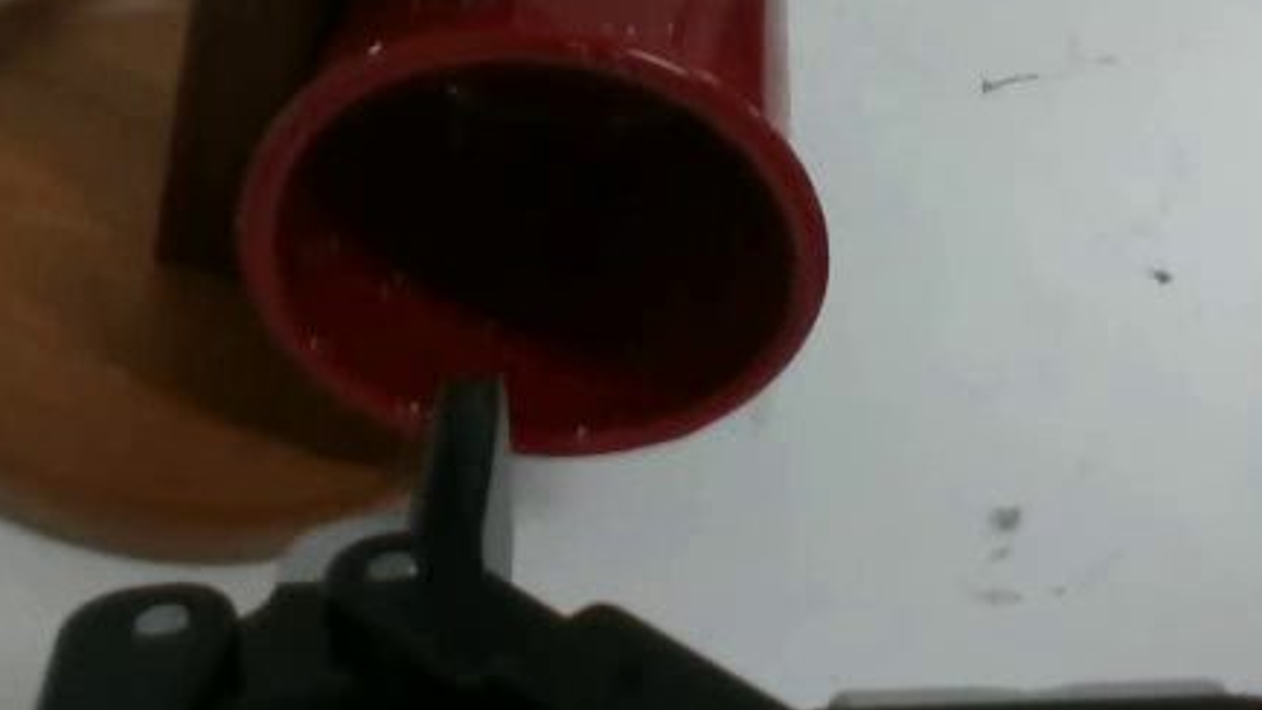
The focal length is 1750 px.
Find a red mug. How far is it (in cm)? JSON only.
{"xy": [527, 178], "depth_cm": 36.9}
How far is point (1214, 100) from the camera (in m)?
0.519
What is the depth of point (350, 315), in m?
0.322
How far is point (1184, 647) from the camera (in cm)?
39.3
